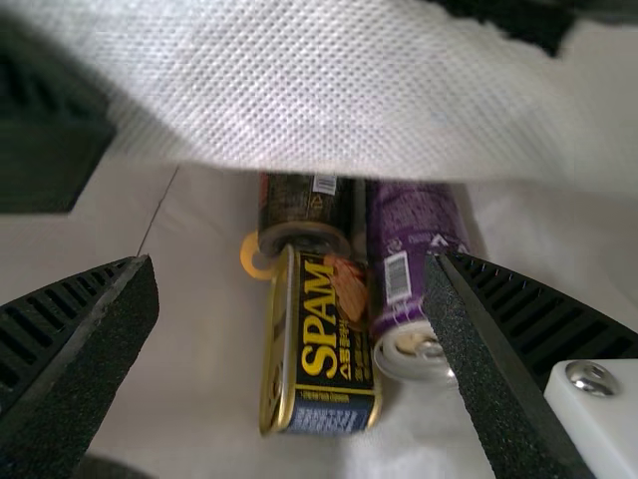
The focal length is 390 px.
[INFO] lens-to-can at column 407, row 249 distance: 203 millimetres
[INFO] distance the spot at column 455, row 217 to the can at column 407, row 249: 42 millimetres
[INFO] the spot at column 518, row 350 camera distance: 73 millimetres
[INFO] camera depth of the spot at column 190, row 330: 247 millimetres
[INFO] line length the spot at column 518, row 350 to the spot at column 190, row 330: 214 millimetres
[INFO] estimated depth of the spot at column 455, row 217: 223 millimetres
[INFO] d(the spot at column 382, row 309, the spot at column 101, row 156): 153 millimetres
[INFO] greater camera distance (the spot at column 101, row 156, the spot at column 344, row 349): the spot at column 344, row 349
